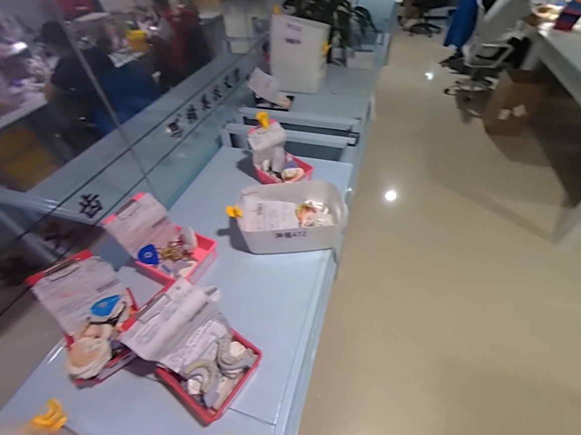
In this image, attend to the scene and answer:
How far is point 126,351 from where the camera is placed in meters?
0.63

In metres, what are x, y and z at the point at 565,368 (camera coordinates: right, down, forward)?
(1.791, 0.985, 1.831)

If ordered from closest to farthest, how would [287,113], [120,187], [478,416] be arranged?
[120,187]
[287,113]
[478,416]

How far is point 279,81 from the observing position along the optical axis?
1.61 m

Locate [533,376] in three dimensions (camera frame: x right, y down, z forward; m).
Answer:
(1.673, 1.097, 1.936)

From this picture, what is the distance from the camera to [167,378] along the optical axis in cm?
59.7

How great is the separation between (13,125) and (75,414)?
7.417 ft

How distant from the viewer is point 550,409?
178.4 cm

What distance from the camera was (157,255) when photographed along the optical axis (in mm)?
841

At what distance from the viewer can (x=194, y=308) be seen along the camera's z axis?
1.915ft

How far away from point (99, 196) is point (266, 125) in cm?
57.8

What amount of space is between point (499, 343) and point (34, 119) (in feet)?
12.95

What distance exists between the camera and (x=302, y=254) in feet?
2.81

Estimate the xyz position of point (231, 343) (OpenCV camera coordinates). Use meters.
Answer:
(-0.131, 0.279, 0.623)

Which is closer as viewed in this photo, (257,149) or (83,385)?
(83,385)

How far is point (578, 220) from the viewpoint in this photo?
1977 mm

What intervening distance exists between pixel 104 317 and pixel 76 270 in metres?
0.13

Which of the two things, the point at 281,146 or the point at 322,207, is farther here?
the point at 281,146

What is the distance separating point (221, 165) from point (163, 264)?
1.673 ft

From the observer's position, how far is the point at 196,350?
0.61 metres

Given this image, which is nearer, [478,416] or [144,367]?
[144,367]

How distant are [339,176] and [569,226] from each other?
2.08 metres

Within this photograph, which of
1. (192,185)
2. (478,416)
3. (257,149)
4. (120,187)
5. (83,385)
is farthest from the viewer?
(478,416)
